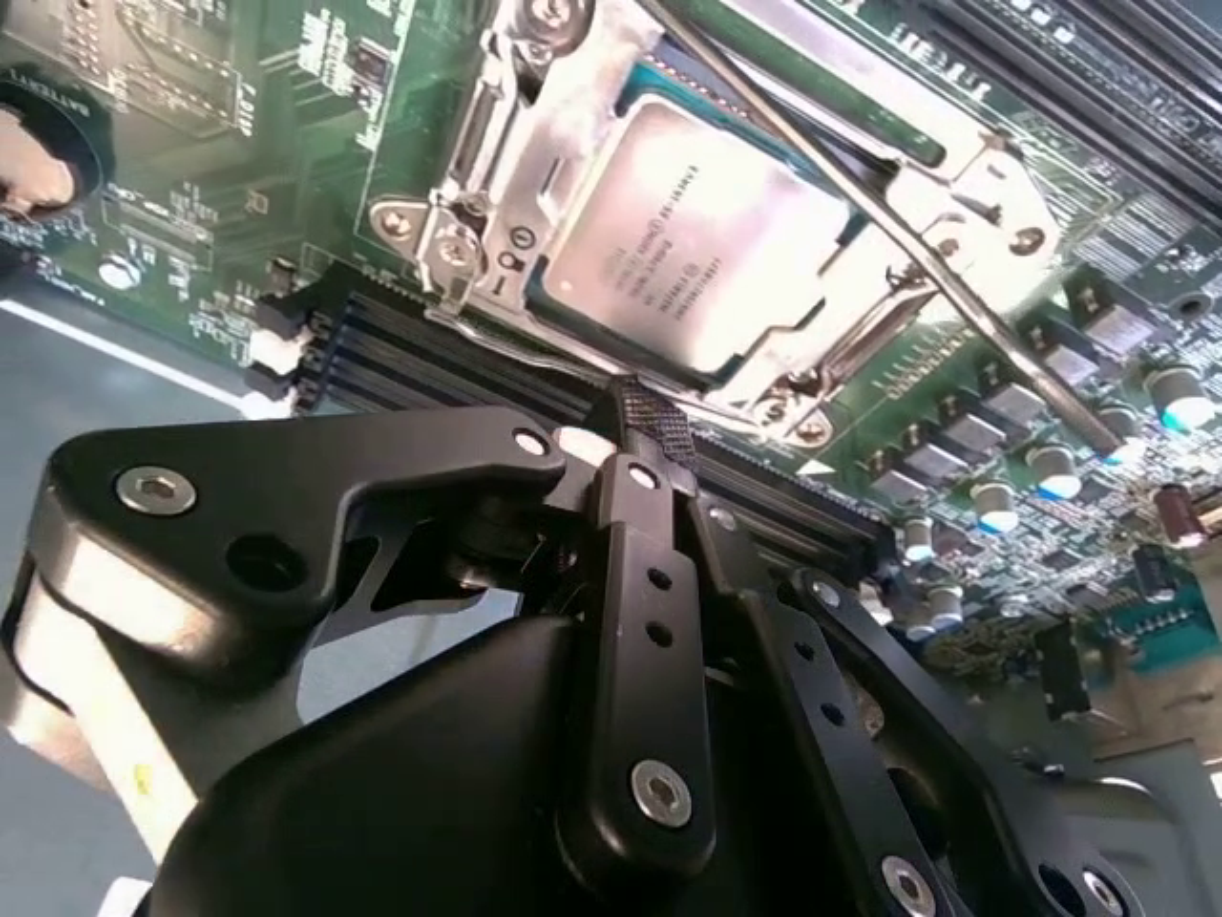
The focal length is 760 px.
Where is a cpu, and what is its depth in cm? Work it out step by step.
Location: (678, 241)
Endpoints: (581, 183), (819, 292)
Apparent span = √((819 − 581)² + (292 − 183)²) = 262 px
Real span ≈ 4.4 cm
Depth = focal length × real span / apparent span = 760 × 4.4 / 262 = 12.8 cm
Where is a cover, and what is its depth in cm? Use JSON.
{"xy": [573, 113], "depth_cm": 11.2}
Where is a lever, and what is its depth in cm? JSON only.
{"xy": [955, 289], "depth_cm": 12.1}
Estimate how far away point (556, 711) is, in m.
0.075
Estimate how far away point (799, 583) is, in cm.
11.8
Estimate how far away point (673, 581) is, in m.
0.094
